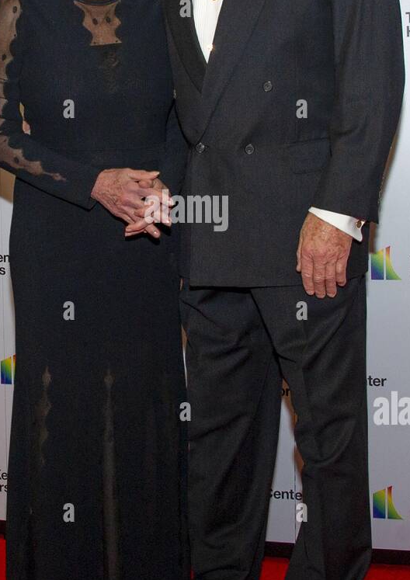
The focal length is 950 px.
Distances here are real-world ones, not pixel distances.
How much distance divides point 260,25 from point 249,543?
1.31m

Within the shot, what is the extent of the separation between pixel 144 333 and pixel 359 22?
90cm

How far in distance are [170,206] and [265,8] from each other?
509 millimetres

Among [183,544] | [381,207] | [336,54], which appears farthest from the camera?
[381,207]

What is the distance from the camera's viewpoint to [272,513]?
10.7 feet

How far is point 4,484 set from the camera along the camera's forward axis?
11.3 feet

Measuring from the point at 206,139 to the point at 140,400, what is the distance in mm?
665

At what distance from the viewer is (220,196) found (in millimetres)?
2224

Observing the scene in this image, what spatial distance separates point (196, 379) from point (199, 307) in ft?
0.61

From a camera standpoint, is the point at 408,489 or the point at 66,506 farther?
the point at 408,489

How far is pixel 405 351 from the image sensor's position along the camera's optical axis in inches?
122

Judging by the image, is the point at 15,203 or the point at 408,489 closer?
the point at 15,203

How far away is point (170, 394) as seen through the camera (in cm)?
242

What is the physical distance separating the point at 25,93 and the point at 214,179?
1.76ft

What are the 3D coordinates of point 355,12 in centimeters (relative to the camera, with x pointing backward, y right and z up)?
(-206, 33, 61)

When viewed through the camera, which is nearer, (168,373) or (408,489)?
(168,373)

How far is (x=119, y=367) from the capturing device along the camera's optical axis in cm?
236

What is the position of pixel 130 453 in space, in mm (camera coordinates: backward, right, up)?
(-2383, -187, -407)

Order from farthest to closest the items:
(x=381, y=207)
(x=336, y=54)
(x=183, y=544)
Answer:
1. (x=381, y=207)
2. (x=183, y=544)
3. (x=336, y=54)

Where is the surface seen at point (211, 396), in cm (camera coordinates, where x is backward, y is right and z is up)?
(-240, 2, -27)

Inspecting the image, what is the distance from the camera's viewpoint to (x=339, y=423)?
224cm

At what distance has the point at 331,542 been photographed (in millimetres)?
2256

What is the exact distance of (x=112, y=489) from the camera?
2382mm
